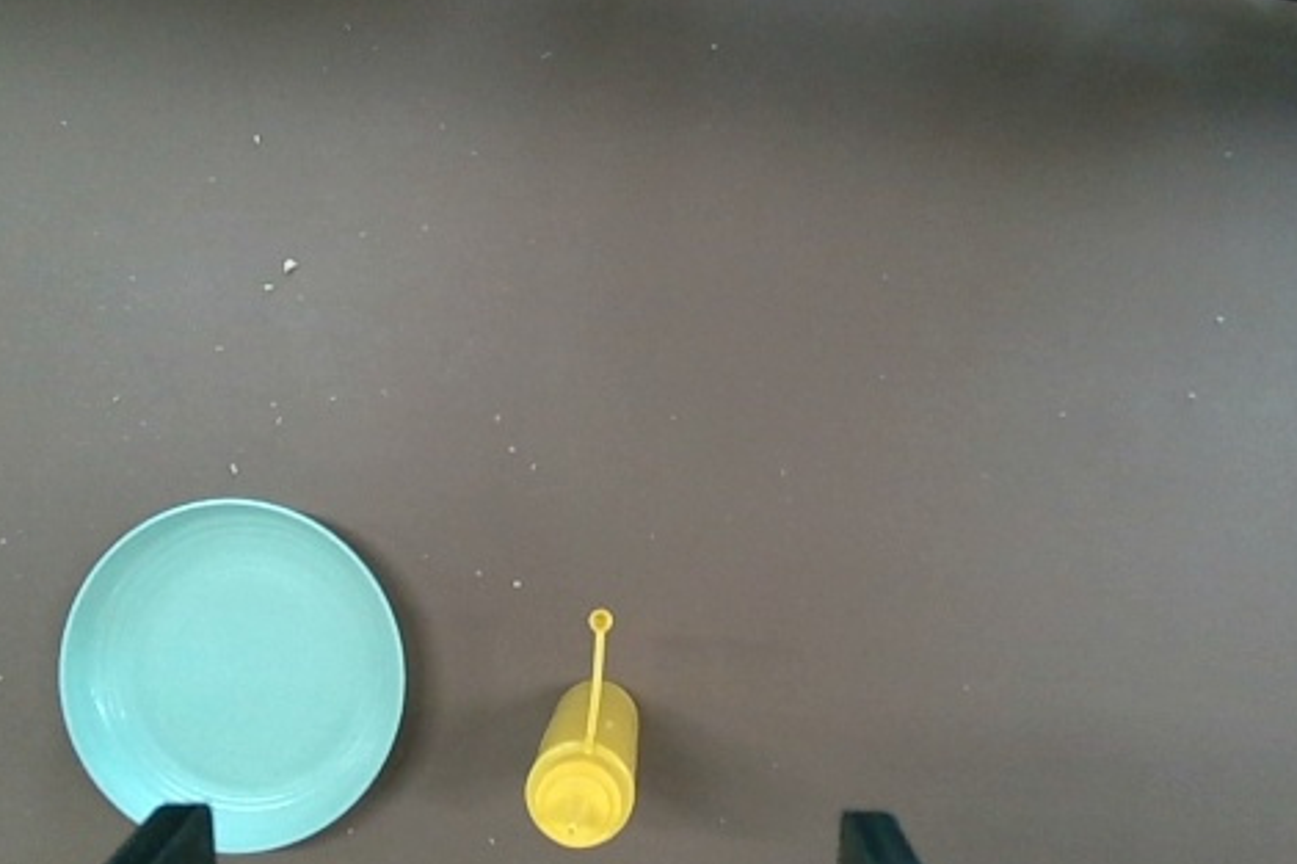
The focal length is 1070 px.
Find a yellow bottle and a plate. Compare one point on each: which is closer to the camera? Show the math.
Yellow bottle: at (586, 771), depth: about 46.2 cm
Plate: at (230, 636), depth: about 61.4 cm
Depths: 46.2 < 61.4
Closer: yellow bottle
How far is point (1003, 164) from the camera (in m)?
0.61
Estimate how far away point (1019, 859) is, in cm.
59.6
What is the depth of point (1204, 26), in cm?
60.2
